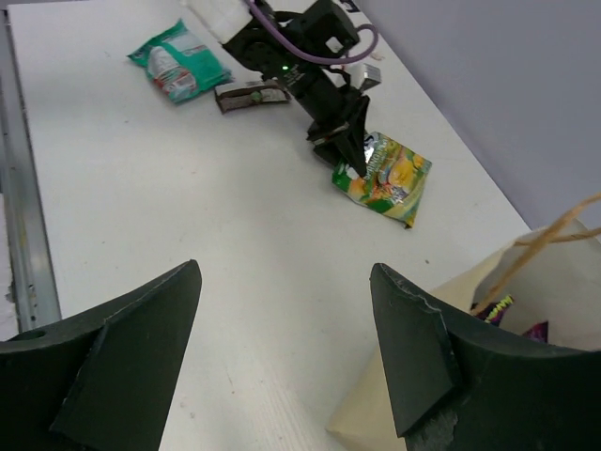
Query: Tell me the distance between the camera and point (96,244). Use cm.
Result: 47.4
Query: Could you figure out which of point (270,17) and point (204,152) is farther away?
Result: point (204,152)
Query: Report the depth value at point (403,305). Use cm.
Result: 10.5
Query: distance from camera to point (324,386), in cm?
Result: 44.2
Query: So how far away from us is point (526,94) in this picture, in cm?
Result: 57.7
Query: Point (271,239) is how far from the camera, in cm?
Result: 52.6
